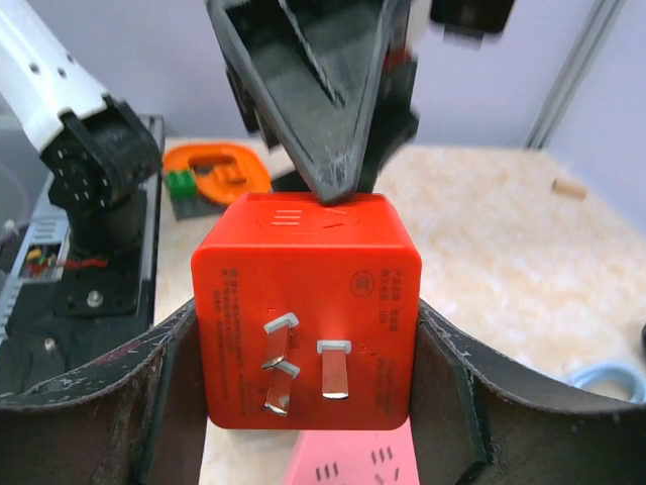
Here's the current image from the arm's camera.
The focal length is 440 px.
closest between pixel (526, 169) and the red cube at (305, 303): red cube at (305, 303)
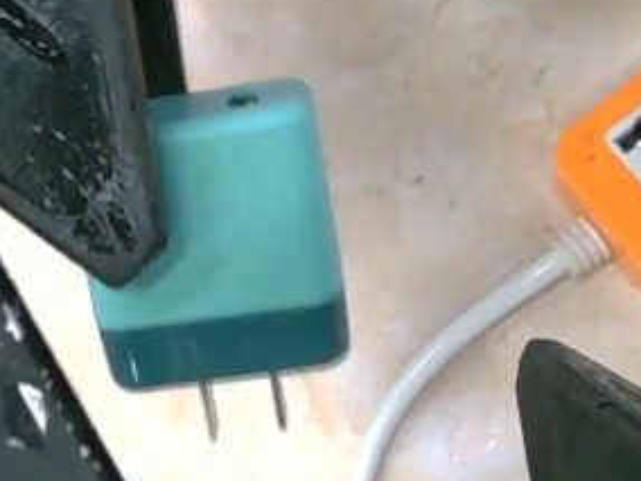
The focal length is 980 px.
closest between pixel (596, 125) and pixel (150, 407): pixel (596, 125)
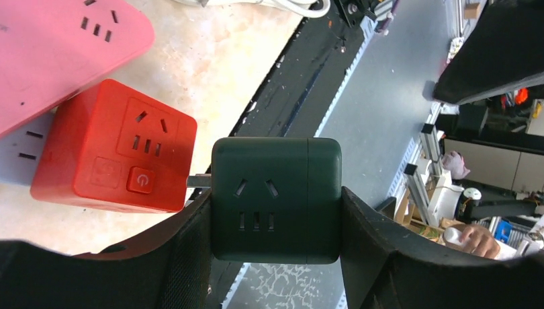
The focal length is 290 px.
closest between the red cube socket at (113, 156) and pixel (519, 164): red cube socket at (113, 156)
